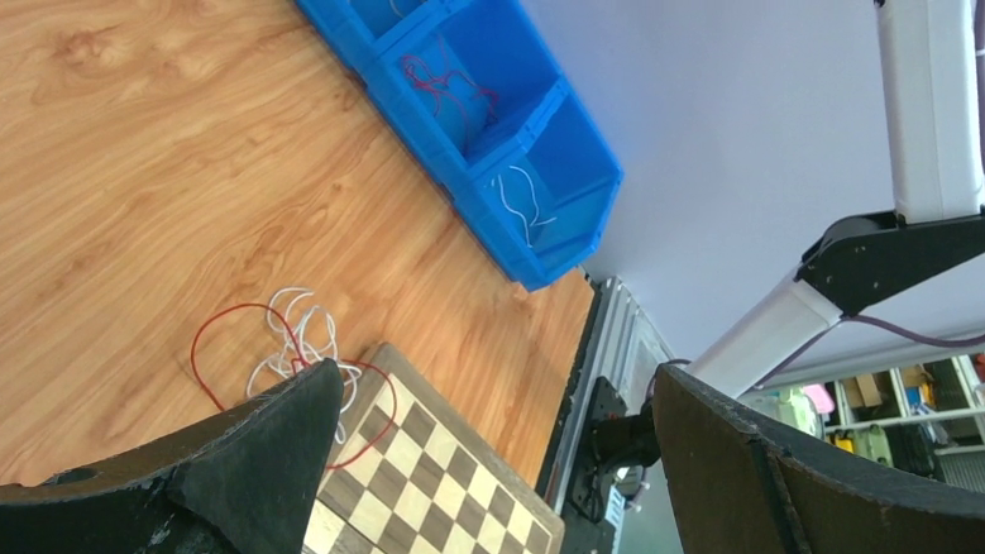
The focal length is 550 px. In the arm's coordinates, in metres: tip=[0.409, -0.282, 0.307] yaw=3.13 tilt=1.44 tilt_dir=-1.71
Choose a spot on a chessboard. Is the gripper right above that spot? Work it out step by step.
Chessboard: pixel (435, 534)
Where the gripper would land: (152, 498)
Offset right in the image ≈ 0.212 m
Offset up in the image ≈ -0.005 m
Image right, in the arm's axes = (cos(yaw), sin(yaw)) = (cos(3.13), sin(3.13)) = (-1.000, 0.012)
Image up, in the arm's axes = (-sin(yaw), cos(yaw)) = (-0.012, -1.000)
Move = offset right * image right + offset up * image up = 0.212 * (-1.000, 0.012) + (-0.005) * (-0.012, -1.000) = (-0.212, 0.008) m
New position = tip + move = (0.409, -0.282) + (-0.212, 0.008) = (0.197, -0.274) m
Distance to move = sqrt((-0.212)^2 + 0.008^2) = 0.212 m
Lined up (within 0.02 m)? 0.212 >= 0.02, so no
